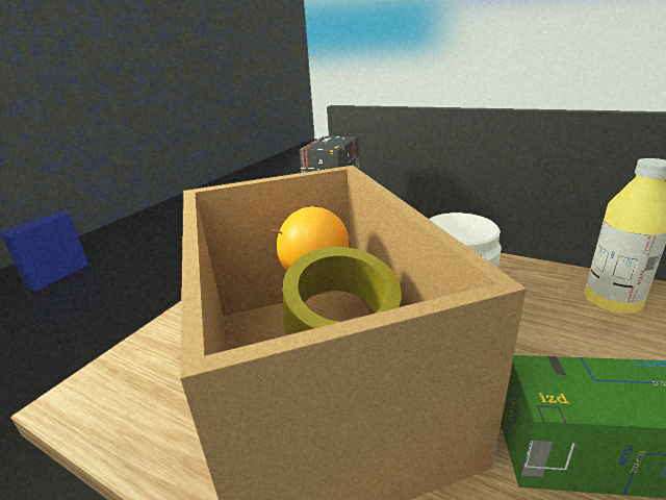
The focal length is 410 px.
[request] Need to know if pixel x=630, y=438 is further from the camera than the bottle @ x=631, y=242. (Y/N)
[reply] N
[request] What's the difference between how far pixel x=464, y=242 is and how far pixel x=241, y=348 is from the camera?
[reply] That's about 17.6 cm.
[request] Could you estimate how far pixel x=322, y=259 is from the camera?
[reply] Estimated at 37.3 cm.
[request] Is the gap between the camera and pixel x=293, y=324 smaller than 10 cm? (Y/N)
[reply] N
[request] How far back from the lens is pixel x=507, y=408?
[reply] 33.8 cm.
